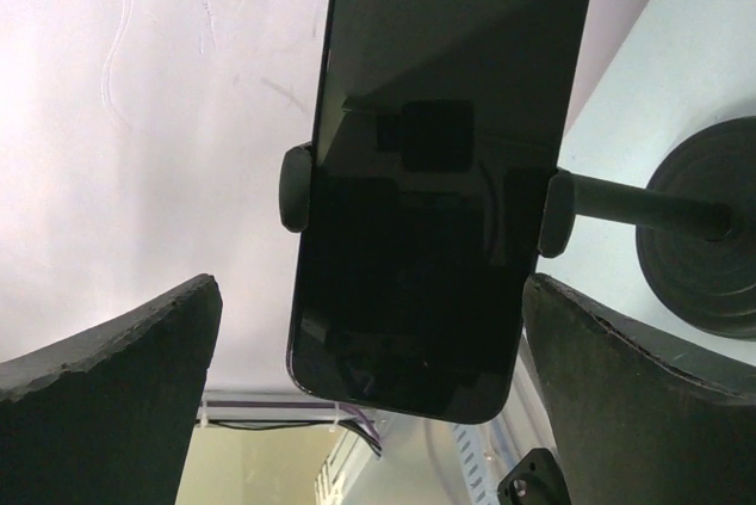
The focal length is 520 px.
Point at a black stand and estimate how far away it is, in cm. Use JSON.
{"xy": [751, 213], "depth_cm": 24.3}
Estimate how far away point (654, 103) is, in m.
0.33
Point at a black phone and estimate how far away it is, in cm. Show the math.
Pixel: (457, 7)
Edges: (309, 150), (547, 183)
Span in the image = √((547 − 309)² + (183 − 150)²) = 240 px
True span ≈ 7.0 cm
Depth = focal length × true span / span in the image = 520 × 7.0 / 240 = 15.2 cm
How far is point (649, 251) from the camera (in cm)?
29.8
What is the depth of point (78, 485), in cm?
8.0
